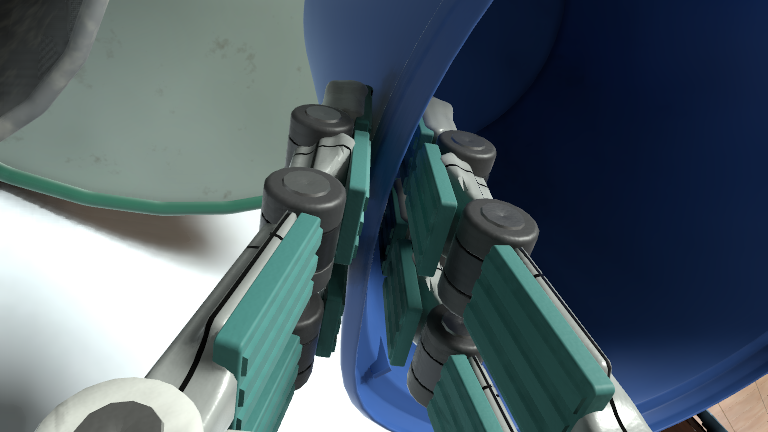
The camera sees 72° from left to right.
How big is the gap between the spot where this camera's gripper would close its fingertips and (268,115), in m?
0.623

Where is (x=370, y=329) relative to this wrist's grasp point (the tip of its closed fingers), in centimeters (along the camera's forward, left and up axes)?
(3.0, 0.2, -4.6)

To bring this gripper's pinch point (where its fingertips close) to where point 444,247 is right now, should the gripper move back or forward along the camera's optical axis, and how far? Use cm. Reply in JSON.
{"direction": "back", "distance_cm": 3.1}

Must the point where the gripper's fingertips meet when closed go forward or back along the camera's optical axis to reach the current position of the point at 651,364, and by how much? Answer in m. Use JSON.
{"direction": "forward", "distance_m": 0.139}

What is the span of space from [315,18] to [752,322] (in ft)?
0.942

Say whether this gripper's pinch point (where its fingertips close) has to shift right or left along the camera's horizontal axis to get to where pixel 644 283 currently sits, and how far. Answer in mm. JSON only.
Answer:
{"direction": "right", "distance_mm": 160}

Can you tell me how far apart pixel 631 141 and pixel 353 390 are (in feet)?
0.934

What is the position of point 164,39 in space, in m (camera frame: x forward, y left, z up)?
(0.635, 0.266, 0.213)

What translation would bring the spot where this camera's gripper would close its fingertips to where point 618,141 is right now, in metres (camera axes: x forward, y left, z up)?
(0.220, -0.167, 0.045)

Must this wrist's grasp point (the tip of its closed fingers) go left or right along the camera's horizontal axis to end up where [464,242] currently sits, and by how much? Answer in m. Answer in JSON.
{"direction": "right", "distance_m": 0.017}

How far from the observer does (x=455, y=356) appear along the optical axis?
0.107 m

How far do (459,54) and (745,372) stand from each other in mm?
276

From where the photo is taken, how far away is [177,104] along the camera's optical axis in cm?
68.3

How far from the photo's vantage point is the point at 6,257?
1.959 feet

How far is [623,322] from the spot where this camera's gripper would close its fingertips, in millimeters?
224

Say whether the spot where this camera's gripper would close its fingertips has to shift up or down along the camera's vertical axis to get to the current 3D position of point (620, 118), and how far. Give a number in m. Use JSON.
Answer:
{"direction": "up", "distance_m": 0.062}

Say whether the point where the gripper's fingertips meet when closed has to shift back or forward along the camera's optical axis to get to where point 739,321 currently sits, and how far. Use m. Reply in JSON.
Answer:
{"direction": "forward", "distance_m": 0.134}

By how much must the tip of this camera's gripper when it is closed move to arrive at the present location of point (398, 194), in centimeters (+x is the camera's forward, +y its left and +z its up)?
(1.0, -0.7, -0.1)

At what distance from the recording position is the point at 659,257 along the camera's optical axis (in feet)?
1.056

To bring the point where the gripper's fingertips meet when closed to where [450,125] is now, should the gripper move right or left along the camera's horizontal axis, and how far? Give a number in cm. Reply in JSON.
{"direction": "right", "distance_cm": 2.0}
